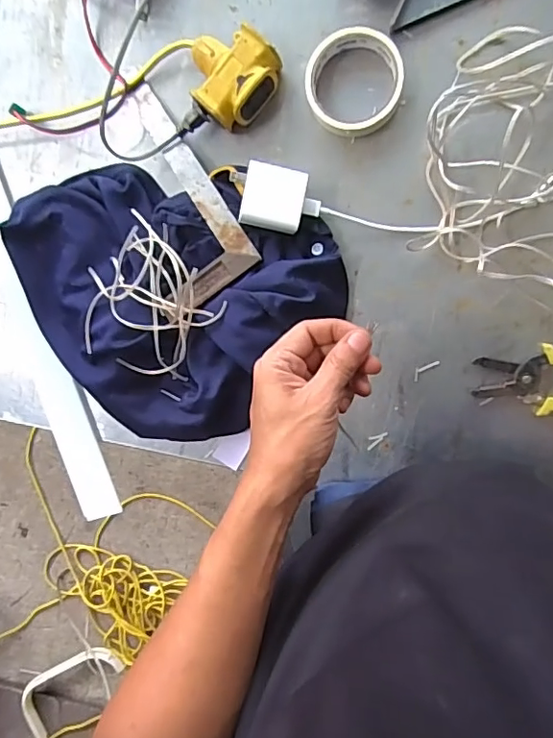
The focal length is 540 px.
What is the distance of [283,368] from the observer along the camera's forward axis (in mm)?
379

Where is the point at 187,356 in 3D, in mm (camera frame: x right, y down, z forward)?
(-91, -13, 551)

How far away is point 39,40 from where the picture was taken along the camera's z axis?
592 millimetres

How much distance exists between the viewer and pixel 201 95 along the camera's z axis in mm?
519

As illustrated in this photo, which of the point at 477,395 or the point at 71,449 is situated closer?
the point at 477,395

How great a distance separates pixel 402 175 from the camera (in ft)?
1.747

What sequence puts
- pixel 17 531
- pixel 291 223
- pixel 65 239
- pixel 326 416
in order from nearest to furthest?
pixel 326 416
pixel 291 223
pixel 65 239
pixel 17 531

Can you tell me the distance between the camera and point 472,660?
245 mm

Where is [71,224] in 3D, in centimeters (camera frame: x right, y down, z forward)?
(-21.8, -15.4, 57.1)

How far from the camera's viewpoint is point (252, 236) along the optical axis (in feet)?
1.744

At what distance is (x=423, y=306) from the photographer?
21.17 inches

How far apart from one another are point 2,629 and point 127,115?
166.9 centimetres

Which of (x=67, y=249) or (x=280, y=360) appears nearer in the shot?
(x=280, y=360)

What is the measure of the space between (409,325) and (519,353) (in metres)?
0.108

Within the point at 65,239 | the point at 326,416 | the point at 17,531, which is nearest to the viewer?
the point at 326,416

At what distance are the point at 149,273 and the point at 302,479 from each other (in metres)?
0.298

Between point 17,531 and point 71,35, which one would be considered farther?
point 17,531

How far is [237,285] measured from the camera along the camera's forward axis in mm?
528

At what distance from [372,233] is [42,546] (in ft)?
4.782

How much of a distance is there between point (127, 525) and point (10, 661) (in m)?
0.632

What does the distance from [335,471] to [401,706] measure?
13.78 inches

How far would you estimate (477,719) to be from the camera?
8.52 inches

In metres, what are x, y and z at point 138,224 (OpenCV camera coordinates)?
(-0.143, -0.150, 0.558)
